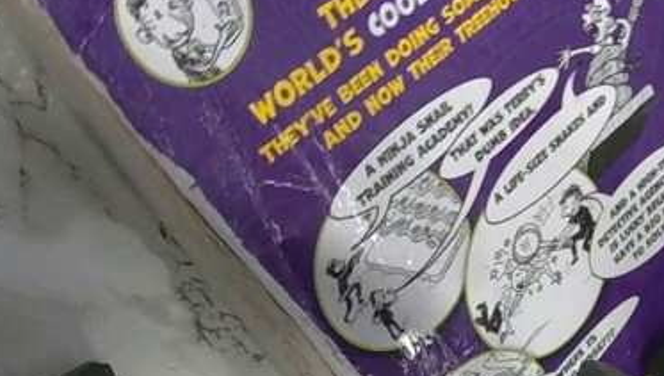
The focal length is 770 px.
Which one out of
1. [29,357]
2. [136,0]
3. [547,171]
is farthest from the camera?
[547,171]

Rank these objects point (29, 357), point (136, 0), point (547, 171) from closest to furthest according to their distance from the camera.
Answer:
point (136, 0)
point (29, 357)
point (547, 171)

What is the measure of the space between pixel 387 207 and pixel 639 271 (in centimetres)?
8.1

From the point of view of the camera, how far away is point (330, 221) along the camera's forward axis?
0.147 metres

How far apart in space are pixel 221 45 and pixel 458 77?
0.051 m

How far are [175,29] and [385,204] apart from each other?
0.168 ft

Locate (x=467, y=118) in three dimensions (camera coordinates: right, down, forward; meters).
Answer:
(0.028, -0.014, 0.161)

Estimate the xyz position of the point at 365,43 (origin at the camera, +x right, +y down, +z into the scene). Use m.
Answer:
(0.007, -0.026, 0.148)

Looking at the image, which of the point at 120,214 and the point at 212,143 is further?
the point at 120,214

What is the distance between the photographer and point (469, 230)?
6.46 inches

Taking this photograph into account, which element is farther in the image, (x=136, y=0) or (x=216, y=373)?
(x=216, y=373)

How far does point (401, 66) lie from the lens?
0.152 meters

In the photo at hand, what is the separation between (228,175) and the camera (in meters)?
0.136

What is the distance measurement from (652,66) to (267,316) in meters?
0.112

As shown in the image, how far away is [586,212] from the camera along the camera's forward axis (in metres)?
0.182

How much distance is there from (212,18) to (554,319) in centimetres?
10.4

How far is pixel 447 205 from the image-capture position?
6.32 inches

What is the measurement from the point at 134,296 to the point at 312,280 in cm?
4.0

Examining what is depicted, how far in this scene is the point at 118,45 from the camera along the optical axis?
126 mm

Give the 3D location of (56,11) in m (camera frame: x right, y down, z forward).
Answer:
(-0.041, -0.026, 0.120)

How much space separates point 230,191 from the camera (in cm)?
13.7

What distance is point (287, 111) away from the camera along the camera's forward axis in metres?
0.141
